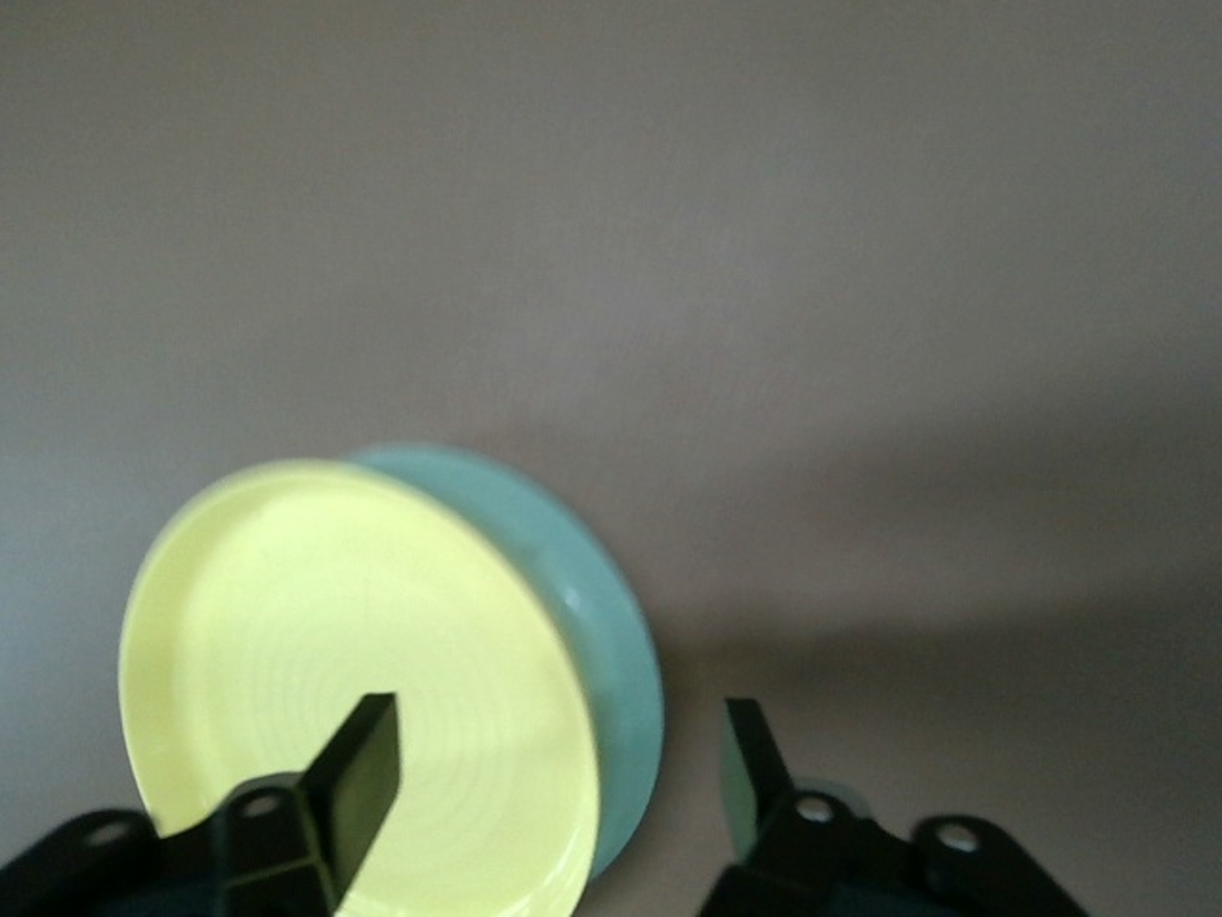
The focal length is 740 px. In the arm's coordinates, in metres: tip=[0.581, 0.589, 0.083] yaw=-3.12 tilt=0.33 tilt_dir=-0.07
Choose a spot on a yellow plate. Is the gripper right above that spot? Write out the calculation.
Yellow plate: pixel (308, 587)
Going straight down, the gripper lands at: (667, 617)
Gap right in the image ≈ -0.130 m
Gap up in the image ≈ 0.007 m
Image right, in the arm's axes = (cos(yaw), sin(yaw)) = (cos(-3.12), sin(-3.12)) = (-1.000, -0.022)
Image up, in the arm's axes = (-sin(yaw), cos(yaw)) = (0.022, -1.000)
Move = gap right × image right + gap up × image up = -0.130 × (-1.000, -0.022) + 0.007 × (0.022, -1.000) = (0.130, -0.004) m
Target = tip + move = (0.581, 0.589) + (0.130, -0.004) = (0.711, 0.585) m
Length of the move = √(0.130² + (-0.004)²) = 0.130 m
Lined up (within 0.02 m)? 0.130 ≥ 0.02, so no
